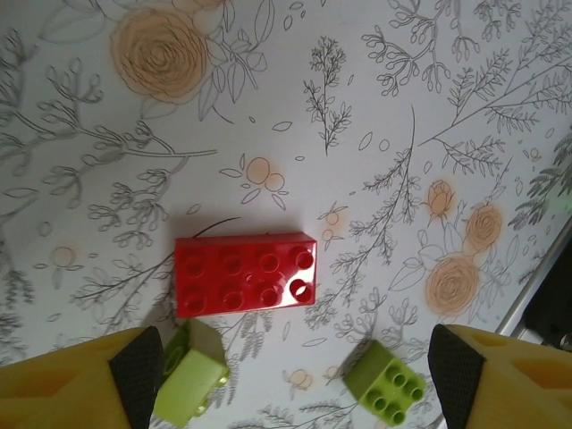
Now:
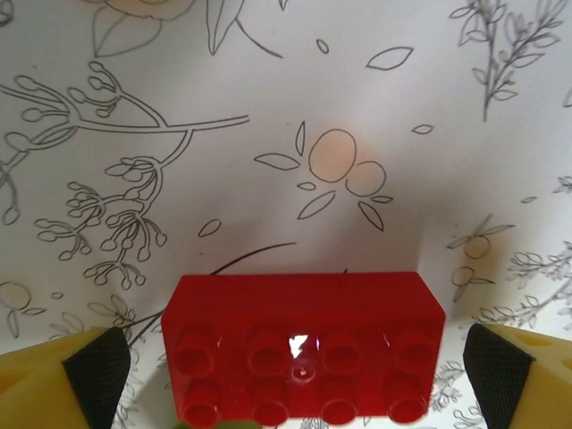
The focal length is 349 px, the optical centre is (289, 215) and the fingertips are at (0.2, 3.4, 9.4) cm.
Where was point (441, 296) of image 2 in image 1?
[318, 247]
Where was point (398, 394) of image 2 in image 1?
[299, 285]
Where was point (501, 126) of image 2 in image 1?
[334, 158]
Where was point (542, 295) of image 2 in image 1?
[367, 245]
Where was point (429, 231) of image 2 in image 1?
[308, 209]
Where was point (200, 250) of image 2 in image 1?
[187, 222]
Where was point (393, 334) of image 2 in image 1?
[294, 253]
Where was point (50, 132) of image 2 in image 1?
[109, 155]
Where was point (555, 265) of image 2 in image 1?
[370, 228]
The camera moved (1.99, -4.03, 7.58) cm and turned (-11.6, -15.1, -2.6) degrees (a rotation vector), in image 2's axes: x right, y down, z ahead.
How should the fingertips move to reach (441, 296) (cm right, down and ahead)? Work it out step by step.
Match in image 1: (318, 247)
Lens distortion: small
Without the rotation = (318, 247) rotated by (11.6, 15.1, 2.6) degrees = (415, 179)
Parallax in y = 179 - 296 = -117 px
Pixels from centre = 179 - 215 = -36 px
Depth = (focal length × move down - pixels from centre × move ahead) / parallax = (349 × (-4.03) - (-36) × 7.58) / (-117) = (-1406.47 - (-272.88)) / (-117) = -1133.59 / (-117) = 9.7 cm
Right of the camera = (x - centre x) × depth / focal length = (441 - 289) × 9.7 / 349 = 4.2 cm
Down from the camera = (y - centre y) × depth / focal length = (296 - 215) × 9.7 / 349 = 2.3 cm
Offset = (right, down, depth) - fingertips = (4.2, 2.3, 9.7) - (0.2, 3.4, 9.4) = (4.0, -1.1, 0.3) cm
Between the fingers? maybe
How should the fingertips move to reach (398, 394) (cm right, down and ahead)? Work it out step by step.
Match in image 1: (299, 285)
Lens distortion: small
Without the rotation = (299, 285) rotated by (11.6, 15.1, 2.6) degrees = (391, 217)
Parallax in y = 217 - 394 = -177 px
Pixels from centre = 217 - 215 = 2 px
Depth = (focal length × move down - pixels from centre × move ahead) / parallax = (349 × (-4.03) - 2 × 7.58) / (-177) = (-1406.47 - 15.16) / (-177) = -1421.63 / (-177) = 8.0 cm
Right of the camera = (x - centre x) × depth / focal length = (398 - 289) × 8.0 / 349 = 2.5 cm
Down from the camera = (y - centre y) × depth / focal length = (394 - 215) × 8.0 / 349 = 4.1 cm
Offset = (right, down, depth) - fingertips = (2.5, 4.1, 8.0) - (0.2, 3.4, 9.4) = (2.3, 0.7, -1.4) cm
Between the fingers? maybe
